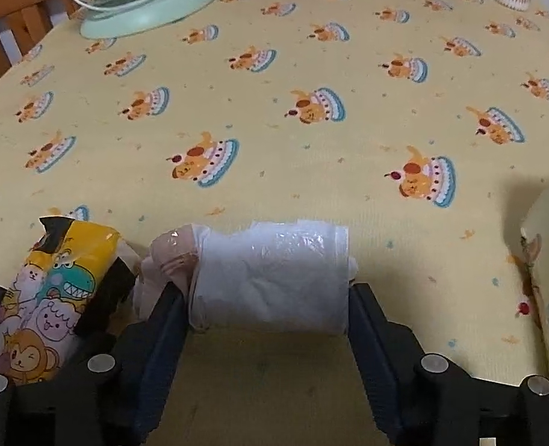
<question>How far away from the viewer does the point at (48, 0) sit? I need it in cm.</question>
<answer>50.6 cm.</answer>
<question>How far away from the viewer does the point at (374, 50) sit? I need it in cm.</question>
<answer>26.7 cm.</answer>
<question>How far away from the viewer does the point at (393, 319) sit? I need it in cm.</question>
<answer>13.5 cm.</answer>
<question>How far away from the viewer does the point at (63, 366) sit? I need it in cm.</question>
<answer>10.2 cm.</answer>
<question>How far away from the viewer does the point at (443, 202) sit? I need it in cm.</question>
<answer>16.7 cm.</answer>
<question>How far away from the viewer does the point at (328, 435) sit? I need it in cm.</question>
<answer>11.1 cm.</answer>
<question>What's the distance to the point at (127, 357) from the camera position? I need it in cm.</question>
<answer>8.0 cm.</answer>
